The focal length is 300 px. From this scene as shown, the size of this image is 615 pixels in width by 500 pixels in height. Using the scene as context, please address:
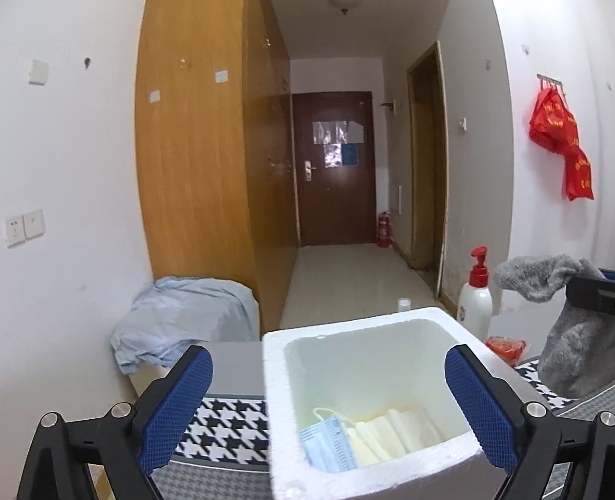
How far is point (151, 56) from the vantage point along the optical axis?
112.9 centimetres

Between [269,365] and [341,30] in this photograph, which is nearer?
[269,365]

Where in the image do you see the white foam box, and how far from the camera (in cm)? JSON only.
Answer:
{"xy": [373, 494], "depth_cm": 10.4}

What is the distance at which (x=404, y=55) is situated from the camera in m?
2.422

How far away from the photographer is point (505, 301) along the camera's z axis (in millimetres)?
1295

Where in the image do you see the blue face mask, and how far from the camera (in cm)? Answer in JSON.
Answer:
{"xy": [328, 443], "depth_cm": 20.7}

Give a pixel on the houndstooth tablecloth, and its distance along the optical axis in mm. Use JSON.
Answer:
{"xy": [234, 414], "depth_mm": 355}

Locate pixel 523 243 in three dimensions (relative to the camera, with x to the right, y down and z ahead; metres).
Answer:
(1.096, -0.045, 1.215)

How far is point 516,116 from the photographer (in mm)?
1051

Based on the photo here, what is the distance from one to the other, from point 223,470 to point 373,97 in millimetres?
4011

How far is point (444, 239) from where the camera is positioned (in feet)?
6.749

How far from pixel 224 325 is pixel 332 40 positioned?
3.210 m

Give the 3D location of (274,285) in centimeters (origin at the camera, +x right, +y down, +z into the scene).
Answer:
(-22.1, 23.6, 194.8)

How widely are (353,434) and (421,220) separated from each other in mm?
2707

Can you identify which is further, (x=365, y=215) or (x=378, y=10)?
(x=365, y=215)

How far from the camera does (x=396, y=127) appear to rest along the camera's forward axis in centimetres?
309.6

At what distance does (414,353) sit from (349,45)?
3.693 metres

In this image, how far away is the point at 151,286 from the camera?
54.67 inches

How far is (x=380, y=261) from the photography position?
3198mm

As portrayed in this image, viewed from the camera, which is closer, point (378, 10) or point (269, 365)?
point (269, 365)
